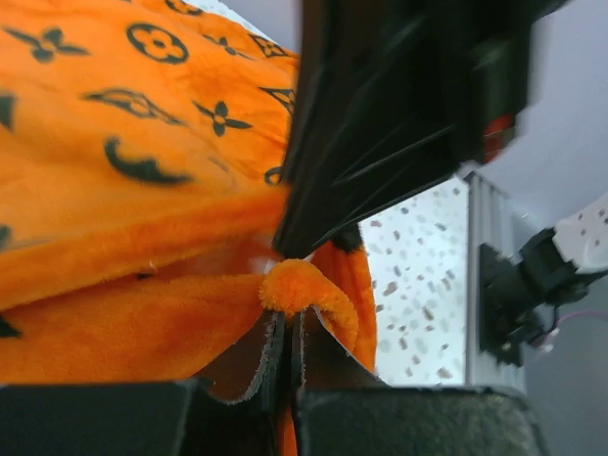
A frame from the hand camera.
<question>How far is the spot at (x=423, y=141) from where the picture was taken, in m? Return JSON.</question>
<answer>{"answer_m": 0.143}</answer>
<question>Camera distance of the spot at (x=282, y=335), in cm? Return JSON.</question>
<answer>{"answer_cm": 10.2}</answer>
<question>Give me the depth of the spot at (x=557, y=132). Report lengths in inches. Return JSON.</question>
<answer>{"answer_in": 26.9}</answer>
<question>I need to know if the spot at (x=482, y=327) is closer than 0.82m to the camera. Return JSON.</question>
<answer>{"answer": true}</answer>
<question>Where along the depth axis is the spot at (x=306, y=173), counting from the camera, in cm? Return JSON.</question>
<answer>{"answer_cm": 13.9}</answer>
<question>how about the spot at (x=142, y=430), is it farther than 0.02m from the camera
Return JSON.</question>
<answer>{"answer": true}</answer>
